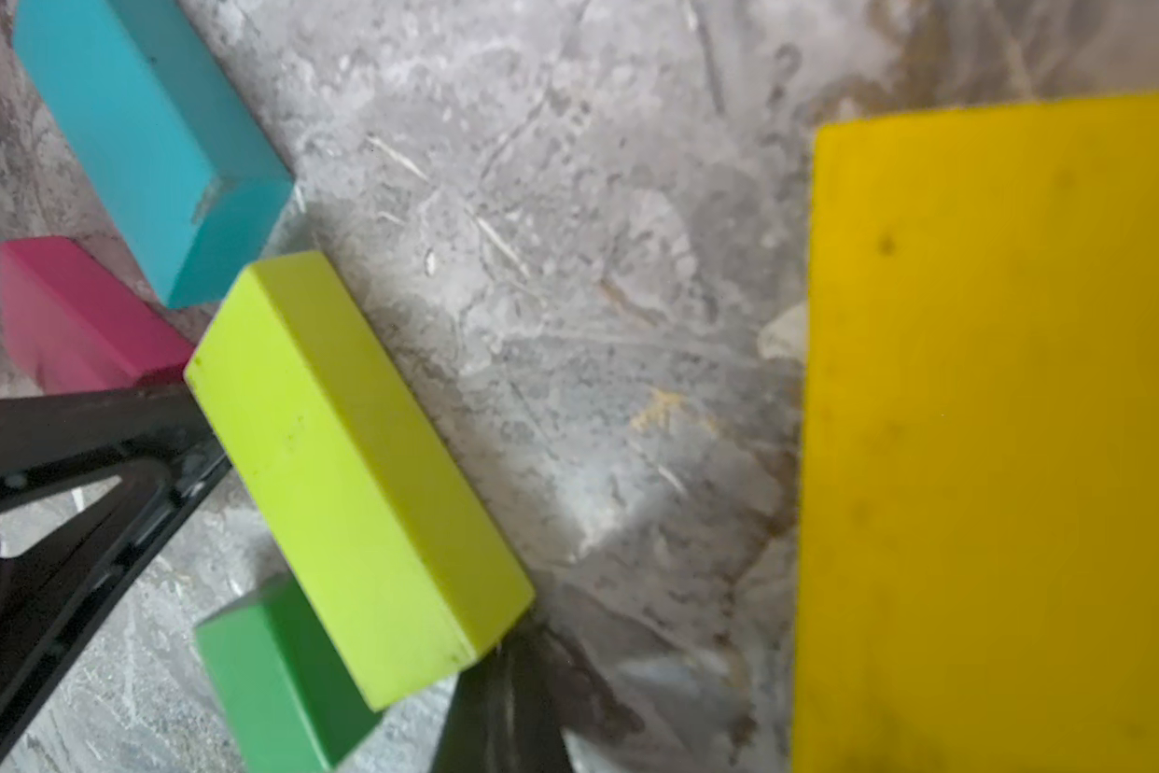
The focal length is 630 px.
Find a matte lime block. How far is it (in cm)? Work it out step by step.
Position in the image: (418, 587)
Endpoints: (237, 279), (464, 668)
Apparent size = √((464 - 237)² + (668 - 279)²) = 450 px
Actual size ≈ 6.0 cm
Distance = focal length × actual size / apparent size = 630 × 6.0 / 450 = 8.4 cm
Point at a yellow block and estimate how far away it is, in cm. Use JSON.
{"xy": [1121, 291], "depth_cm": 3.9}
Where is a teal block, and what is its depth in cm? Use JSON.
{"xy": [181, 162], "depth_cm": 9.5}
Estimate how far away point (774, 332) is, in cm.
6.6
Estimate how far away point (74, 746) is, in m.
0.248
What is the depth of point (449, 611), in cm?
8.2
